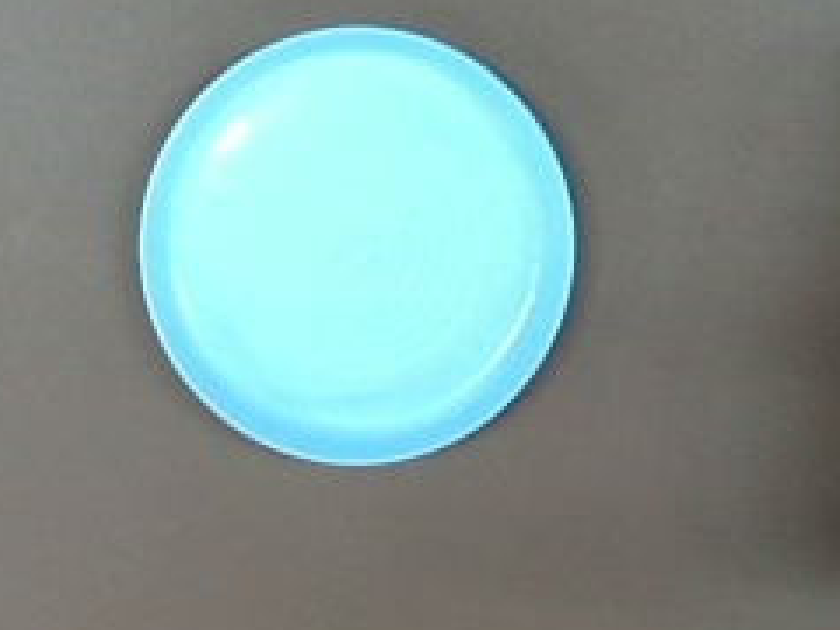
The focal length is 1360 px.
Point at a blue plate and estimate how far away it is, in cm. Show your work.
Location: (355, 218)
Opposite edges: (357, 29), (357, 463)
Span in pixels = 463 - 29 = 434 px
Physical span ~ 18.5 cm
Distance from the camera = focal length * physical span / span in pixels = 1360 * 18.5 / 434 = 58.0 cm
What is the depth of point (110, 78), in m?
0.585
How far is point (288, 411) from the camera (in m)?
0.603
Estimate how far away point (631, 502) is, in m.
0.613
